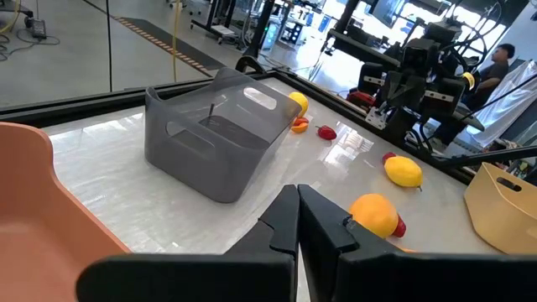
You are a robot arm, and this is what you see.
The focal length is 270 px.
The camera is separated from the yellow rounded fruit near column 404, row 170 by forty-nine centimetres.
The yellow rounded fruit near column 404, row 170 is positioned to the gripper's right.
